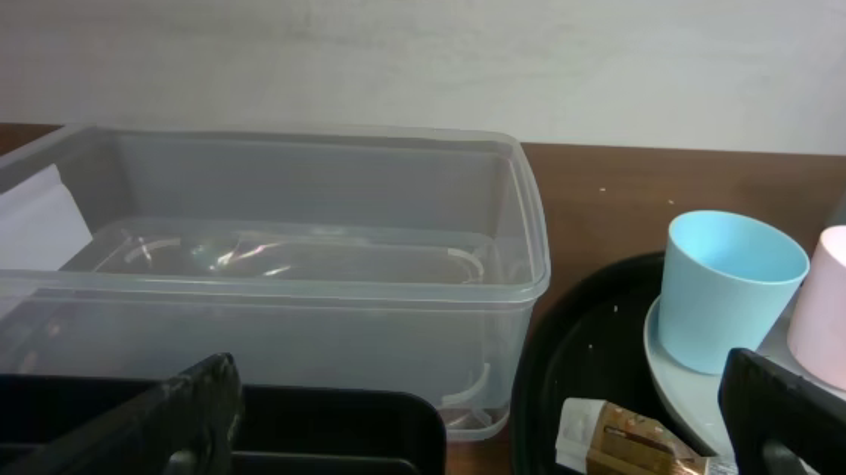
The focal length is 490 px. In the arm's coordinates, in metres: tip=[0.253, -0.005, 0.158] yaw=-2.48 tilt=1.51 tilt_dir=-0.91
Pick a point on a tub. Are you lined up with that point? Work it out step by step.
Tub: at (273, 235)
Where the gripper would land if it went straight down: below the picture
Error right in the picture: about -0.168 m
Error up in the picture: about 0.284 m
Picture right, in the arm's axes = (cos(yaw), sin(yaw)) = (cos(-2.48), sin(-2.48)) = (-0.789, -0.614)
Picture up, in the arm's axes = (-sin(yaw), cos(yaw)) = (0.614, -0.789)
Move = error right * picture right + error up * picture up = -0.168 * (-0.789, -0.614) + 0.284 * (0.614, -0.789) = (0.307, -0.121) m
New position = tip + move = (0.253, -0.005) + (0.307, -0.121) = (0.560, -0.126) m
Length of the move = sqrt(0.307^2 + (-0.121)^2) = 0.330 m
Lined up (within 0.02 m)? 0.330 >= 0.02, so no
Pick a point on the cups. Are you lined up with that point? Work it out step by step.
Cups: at (728, 294)
Where the gripper would land if it went straight down: below the picture
Error right in the picture: about 0.144 m
Error up in the picture: about 0.145 m
Picture right, in the arm's axes = (cos(yaw), sin(yaw)) = (cos(-2.48), sin(-2.48)) = (-0.789, -0.614)
Picture up, in the arm's axes = (-sin(yaw), cos(yaw)) = (0.614, -0.789)
Move = error right * picture right + error up * picture up = 0.144 * (-0.789, -0.614) + 0.145 * (0.614, -0.789) = (-0.025, -0.203) m
New position = tip + move = (0.253, -0.005) + (-0.025, -0.203) = (0.228, -0.208) m
Length of the move = sqrt((-0.025)^2 + (-0.203)^2) = 0.205 m
Lined up (within 0.02 m)? 0.205 >= 0.02, so no
